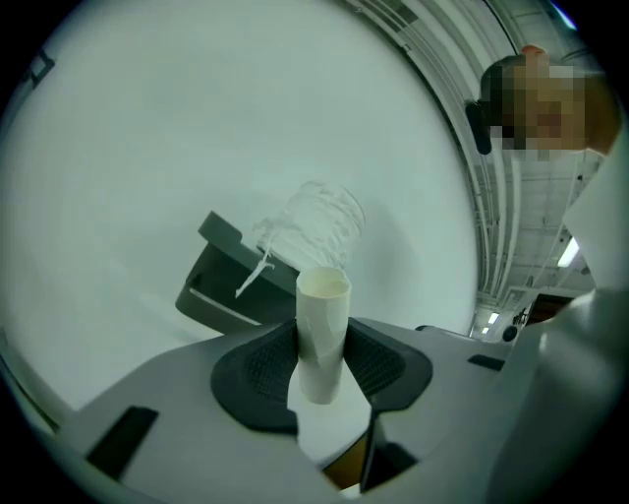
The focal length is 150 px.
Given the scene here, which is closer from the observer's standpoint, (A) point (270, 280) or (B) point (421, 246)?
(A) point (270, 280)

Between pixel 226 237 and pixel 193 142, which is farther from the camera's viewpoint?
pixel 193 142

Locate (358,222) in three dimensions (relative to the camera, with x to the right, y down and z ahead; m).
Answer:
(0.047, -0.030, 0.156)

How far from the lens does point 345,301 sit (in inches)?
3.09

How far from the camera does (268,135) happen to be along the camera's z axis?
0.188 meters

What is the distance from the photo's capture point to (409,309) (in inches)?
16.31

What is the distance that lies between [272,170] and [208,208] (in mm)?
103

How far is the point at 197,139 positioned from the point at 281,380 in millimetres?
279

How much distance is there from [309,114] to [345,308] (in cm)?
31.3

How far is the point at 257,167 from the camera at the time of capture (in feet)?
0.614

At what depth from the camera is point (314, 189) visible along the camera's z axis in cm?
15.1

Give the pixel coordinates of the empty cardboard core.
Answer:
[323, 292]

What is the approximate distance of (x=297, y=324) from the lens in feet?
0.280

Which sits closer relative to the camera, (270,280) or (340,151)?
(270,280)

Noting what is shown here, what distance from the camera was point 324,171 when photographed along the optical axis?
9.45 inches

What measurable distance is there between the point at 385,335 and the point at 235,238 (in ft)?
0.383

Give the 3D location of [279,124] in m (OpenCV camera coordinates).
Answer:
(-0.058, -0.203, 0.194)

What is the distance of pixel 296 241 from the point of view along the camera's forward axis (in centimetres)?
13.1
